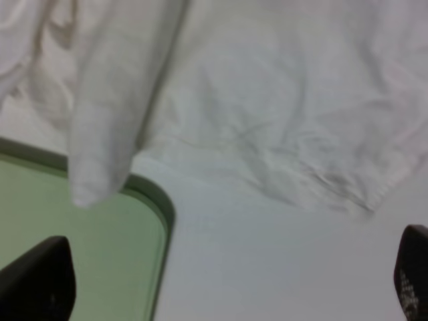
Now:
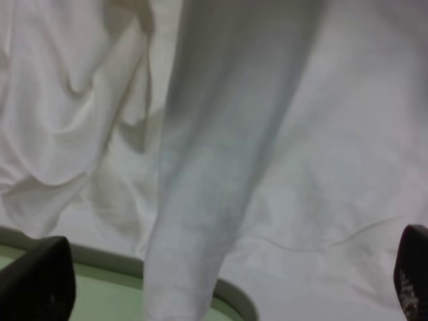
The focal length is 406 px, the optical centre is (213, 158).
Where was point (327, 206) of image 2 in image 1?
[222, 109]
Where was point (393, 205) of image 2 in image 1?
[272, 109]
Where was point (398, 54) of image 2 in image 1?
out of view
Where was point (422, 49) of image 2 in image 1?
out of view
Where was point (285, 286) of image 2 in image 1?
[192, 179]
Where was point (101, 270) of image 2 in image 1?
[38, 162]
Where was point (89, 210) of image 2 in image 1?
[26, 106]
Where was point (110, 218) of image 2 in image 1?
[45, 113]
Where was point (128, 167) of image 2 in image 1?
[59, 66]
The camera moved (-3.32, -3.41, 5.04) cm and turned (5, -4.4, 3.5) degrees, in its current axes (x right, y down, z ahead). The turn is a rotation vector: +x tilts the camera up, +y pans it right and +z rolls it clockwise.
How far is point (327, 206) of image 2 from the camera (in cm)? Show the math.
Match in image 1: (222, 109)
Lens distortion: small
With the camera's turn undone = (222, 109) rotated by (-5, 4.4, -3.5) degrees = (251, 143)
Disparity in x = 251 - 327 = -76 px
Pixels from centre = 251 - 213 = 38 px
Depth = (focal length * move right - pixels from centre * move ahead) / disparity = (406 * (-3.32) - 38 * 5.04) / (-76) = (-1347.92 - 191.52) / (-76) = -1539.44 / (-76) = 20.3 cm
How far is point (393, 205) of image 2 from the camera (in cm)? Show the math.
Match in image 1: (272, 109)
Lens distortion: small
With the camera's turn undone = (272, 109) rotated by (-5, 4.4, -3.5) degrees = (302, 140)
Disparity in x = 302 - 393 = -91 px
Pixels from centre = 302 - 213 = 89 px
Depth = (focal length * move right - pixels from centre * move ahead) / disparity = (406 * (-3.32) - 89 * 5.04) / (-91) = (-1347.92 - 448.56) / (-91) = -1796.48 / (-91) = 19.7 cm
